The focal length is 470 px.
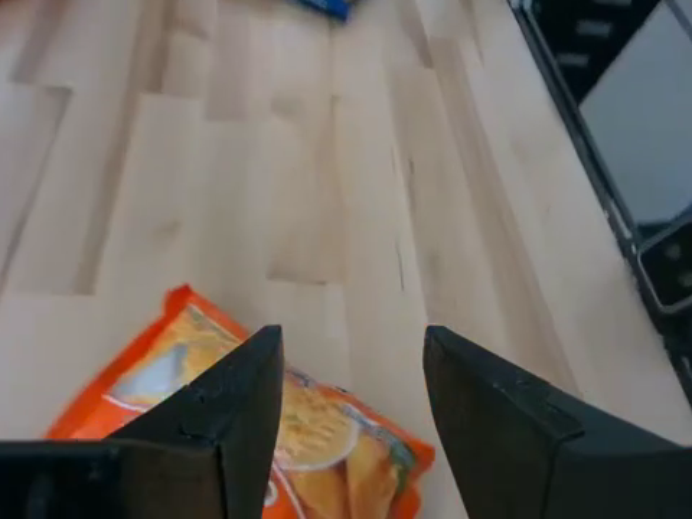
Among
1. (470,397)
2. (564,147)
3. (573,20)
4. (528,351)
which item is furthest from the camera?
(573,20)

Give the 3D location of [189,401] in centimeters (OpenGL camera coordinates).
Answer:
(-2.3, -2.1, -6.7)

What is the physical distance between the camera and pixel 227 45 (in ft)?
1.16

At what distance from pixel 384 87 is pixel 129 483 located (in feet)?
1.19

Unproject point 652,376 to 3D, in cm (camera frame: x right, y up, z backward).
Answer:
(16.9, -6.5, -26.9)

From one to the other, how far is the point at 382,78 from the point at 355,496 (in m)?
0.30

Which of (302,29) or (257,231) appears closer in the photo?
(257,231)

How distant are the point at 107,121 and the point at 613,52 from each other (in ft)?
2.07

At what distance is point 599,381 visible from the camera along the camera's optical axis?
0.856ft

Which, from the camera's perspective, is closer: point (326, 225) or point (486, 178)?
point (326, 225)

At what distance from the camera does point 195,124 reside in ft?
1.00

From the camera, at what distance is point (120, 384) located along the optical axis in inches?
7.28

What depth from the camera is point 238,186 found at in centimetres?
28.3

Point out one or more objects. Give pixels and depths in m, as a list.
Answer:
- packet (309, 431): 0.178 m

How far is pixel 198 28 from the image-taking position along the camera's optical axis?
35.8 centimetres

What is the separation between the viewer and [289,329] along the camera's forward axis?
240mm

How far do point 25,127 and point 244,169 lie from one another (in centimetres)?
13.8

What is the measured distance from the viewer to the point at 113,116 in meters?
0.29
